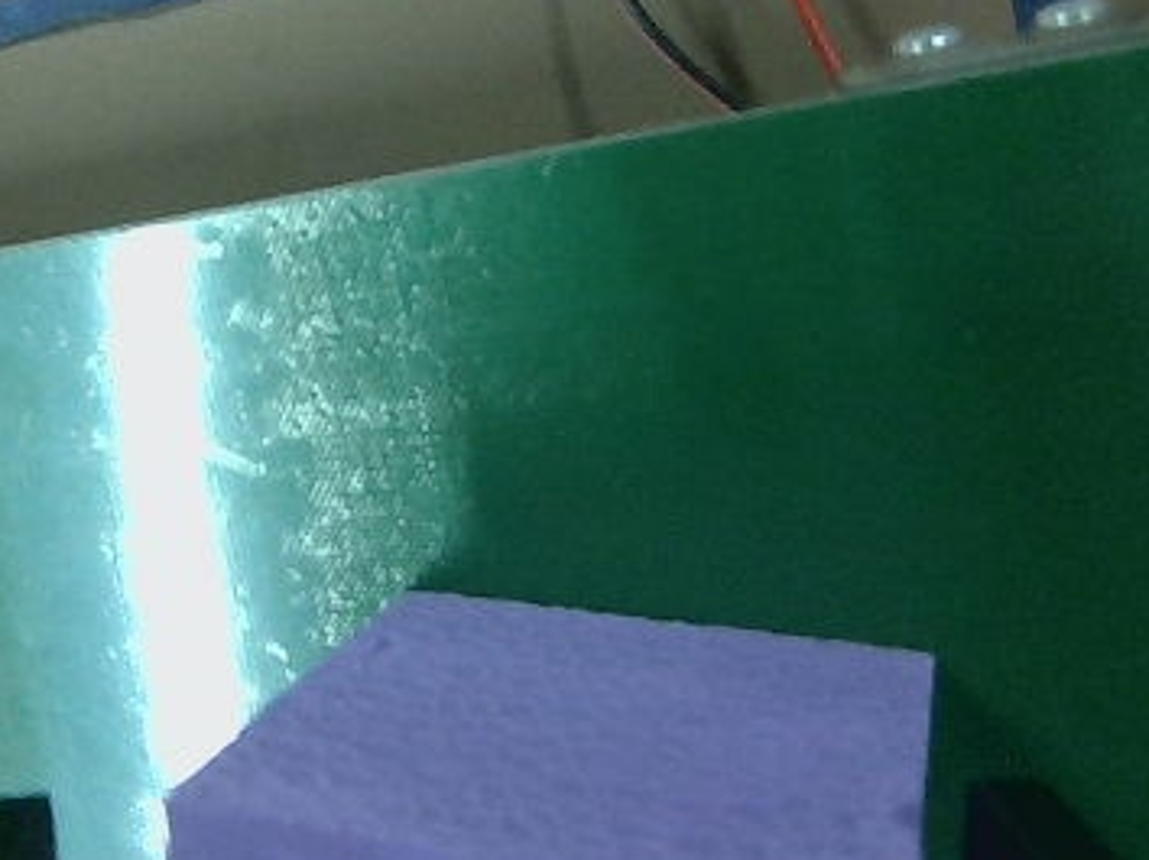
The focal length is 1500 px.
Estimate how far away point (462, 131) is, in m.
0.242
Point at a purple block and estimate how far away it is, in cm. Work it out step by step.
Location: (543, 832)
Edges: (170, 825), (923, 825)
Size in the image = 923 - 170 = 753 px
Physical size ≈ 6.5 cm
Distance = focal length · physical size / size in the image = 1500 · 6.5 / 753 = 12.9 cm
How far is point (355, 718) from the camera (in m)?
0.149
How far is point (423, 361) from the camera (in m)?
0.178
